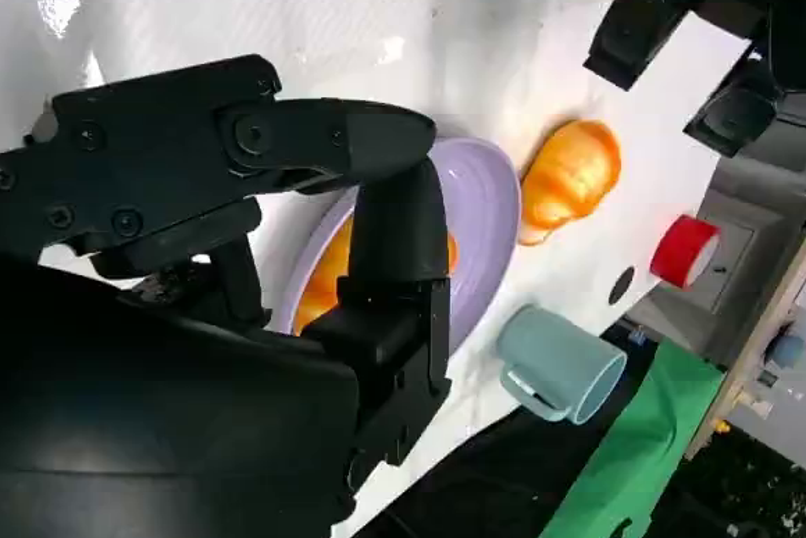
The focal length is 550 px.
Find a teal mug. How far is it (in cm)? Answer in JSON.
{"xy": [559, 364], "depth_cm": 47.1}
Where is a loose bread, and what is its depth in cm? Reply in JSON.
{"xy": [573, 192], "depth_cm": 39.3}
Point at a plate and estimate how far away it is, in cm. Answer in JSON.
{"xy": [484, 241], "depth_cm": 38.7}
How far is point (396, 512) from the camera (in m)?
0.837
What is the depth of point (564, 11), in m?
0.345
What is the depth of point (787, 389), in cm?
192.7
